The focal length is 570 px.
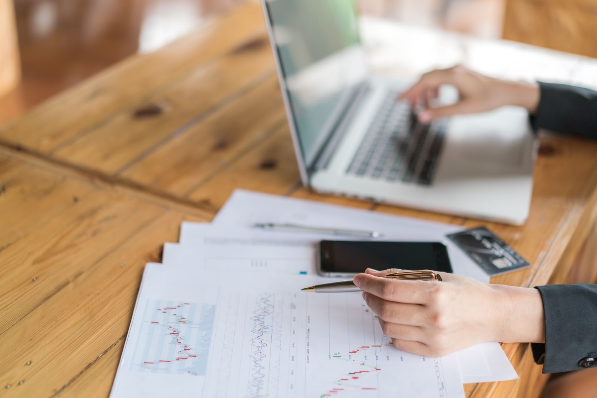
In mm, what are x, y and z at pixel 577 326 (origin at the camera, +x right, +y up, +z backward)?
(350, -160, -709)

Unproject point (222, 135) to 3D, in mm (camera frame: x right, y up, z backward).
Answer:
(-146, 123, -1088)

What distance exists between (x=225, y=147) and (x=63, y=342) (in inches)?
19.1

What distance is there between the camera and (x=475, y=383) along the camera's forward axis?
2.08 feet

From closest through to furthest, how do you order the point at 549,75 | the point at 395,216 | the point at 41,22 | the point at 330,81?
the point at 395,216, the point at 330,81, the point at 549,75, the point at 41,22

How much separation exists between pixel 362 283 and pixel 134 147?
562 millimetres

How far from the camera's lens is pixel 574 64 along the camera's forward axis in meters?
1.32

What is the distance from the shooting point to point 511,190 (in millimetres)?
924

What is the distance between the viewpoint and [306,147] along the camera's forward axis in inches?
36.9

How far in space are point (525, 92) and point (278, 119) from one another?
475mm

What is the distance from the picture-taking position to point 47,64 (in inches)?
110

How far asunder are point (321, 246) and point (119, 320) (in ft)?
0.96

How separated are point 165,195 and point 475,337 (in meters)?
0.53

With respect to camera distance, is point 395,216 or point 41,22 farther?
point 41,22

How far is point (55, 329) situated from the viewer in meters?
0.69

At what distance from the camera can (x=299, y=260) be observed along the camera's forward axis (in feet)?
2.64

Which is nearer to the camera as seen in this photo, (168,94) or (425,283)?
(425,283)

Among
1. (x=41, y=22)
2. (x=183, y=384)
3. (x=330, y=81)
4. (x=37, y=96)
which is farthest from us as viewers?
(x=41, y=22)

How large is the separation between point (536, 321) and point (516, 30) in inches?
38.5

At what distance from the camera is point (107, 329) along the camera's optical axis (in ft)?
2.26

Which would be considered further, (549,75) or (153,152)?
(549,75)

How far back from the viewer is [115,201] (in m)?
0.91

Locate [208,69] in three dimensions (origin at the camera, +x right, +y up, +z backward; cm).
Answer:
(-20, 29, -129)
